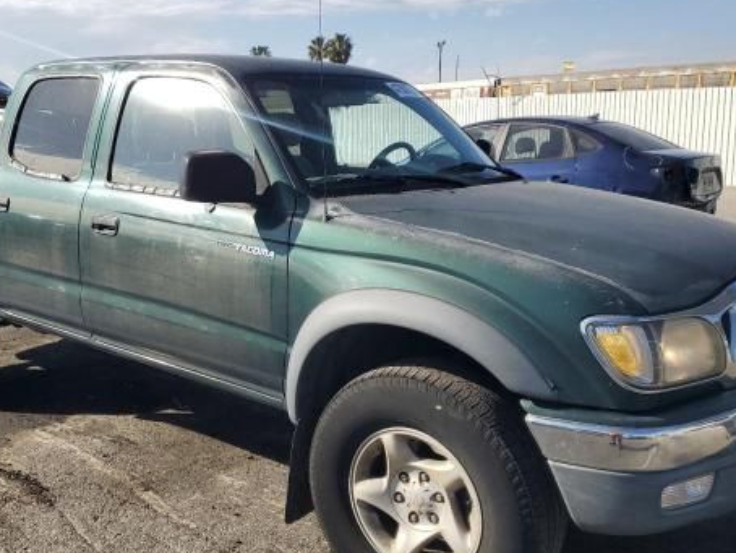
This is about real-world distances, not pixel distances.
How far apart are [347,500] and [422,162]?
1.59m

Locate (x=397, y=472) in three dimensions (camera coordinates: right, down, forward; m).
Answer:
(0.10, 0.65, 2.88)

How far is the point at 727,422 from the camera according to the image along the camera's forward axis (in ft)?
8.40

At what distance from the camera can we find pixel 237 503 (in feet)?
12.1

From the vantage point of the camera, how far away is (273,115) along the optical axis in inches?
137

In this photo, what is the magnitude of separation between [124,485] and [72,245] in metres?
1.11

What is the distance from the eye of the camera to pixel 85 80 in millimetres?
4120

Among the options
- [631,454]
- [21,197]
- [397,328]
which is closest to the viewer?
[631,454]

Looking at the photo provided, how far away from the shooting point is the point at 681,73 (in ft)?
95.7

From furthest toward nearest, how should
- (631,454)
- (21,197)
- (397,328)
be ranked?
(21,197)
(397,328)
(631,454)

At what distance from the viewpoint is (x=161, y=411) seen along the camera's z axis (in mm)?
4812

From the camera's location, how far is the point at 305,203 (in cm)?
319

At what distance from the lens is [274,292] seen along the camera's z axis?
3.18 m

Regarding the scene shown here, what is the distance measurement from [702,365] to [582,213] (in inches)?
33.9

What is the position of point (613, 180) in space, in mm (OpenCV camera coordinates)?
(2418, -946, 8667)

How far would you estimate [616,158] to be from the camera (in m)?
8.74

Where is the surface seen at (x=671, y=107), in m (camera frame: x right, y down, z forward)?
(7.03, -3.91, 20.40)

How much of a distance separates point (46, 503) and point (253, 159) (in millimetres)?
1733

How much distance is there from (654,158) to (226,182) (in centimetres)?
651

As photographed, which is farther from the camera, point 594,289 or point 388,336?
point 388,336

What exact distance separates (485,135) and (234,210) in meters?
6.77

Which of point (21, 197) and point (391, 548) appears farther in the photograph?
point (21, 197)

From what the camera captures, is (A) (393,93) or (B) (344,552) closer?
(B) (344,552)
